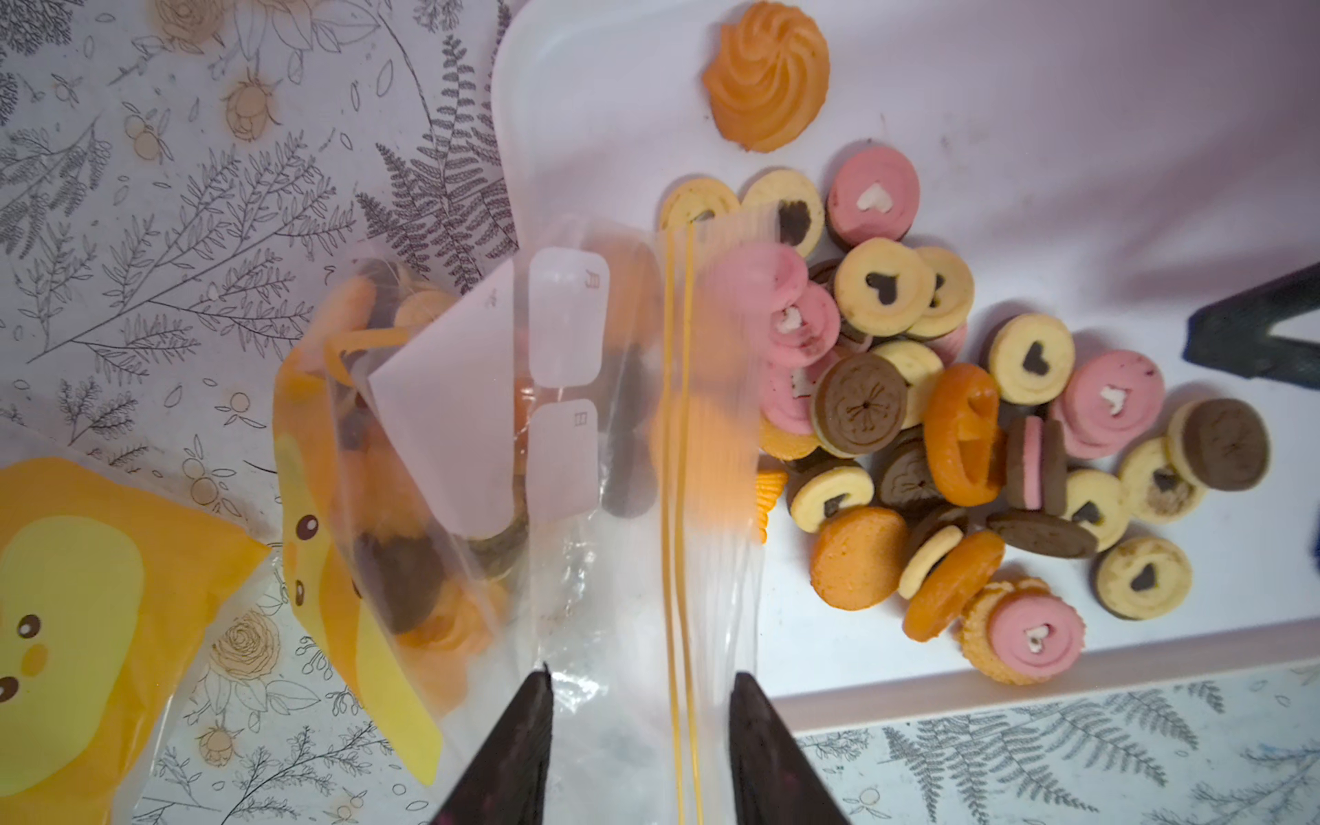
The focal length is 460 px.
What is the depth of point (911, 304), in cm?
15.1
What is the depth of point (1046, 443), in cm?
15.3
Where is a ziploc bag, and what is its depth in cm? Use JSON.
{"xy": [121, 568], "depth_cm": 17.0}
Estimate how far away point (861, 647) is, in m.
0.19
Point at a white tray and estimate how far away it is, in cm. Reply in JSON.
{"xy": [1107, 135], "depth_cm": 15.9}
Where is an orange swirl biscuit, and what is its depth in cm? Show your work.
Location: (767, 75)
Edges: (715, 57), (824, 98)
Size in pixels = √((824 − 715)² + (98 − 57)²) = 116 px
True size ≈ 4.0 cm
Distance = focal length × true size ÷ size in pixels = 460 × 4.0 ÷ 116 = 15.9 cm
